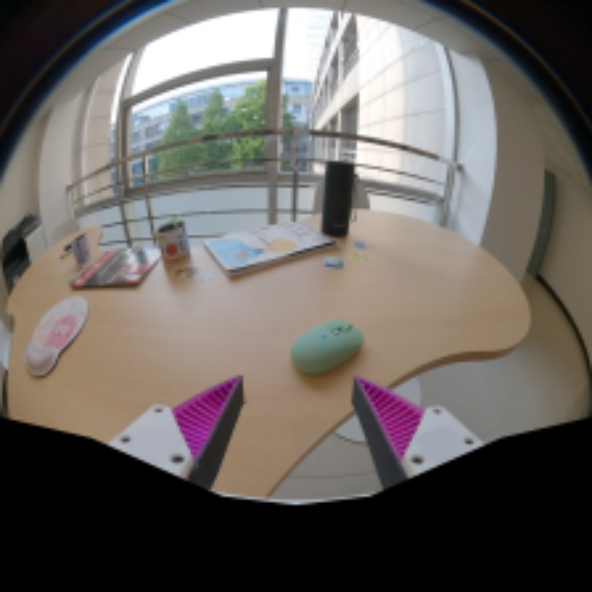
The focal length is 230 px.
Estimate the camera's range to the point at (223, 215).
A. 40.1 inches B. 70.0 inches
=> B
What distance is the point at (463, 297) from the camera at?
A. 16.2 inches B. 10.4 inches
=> A
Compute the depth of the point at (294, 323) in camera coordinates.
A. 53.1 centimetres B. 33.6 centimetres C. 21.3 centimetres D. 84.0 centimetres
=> B
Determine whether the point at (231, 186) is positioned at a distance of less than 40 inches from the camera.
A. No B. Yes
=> A
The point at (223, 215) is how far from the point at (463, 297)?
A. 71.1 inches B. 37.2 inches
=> A
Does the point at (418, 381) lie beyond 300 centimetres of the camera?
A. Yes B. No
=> B
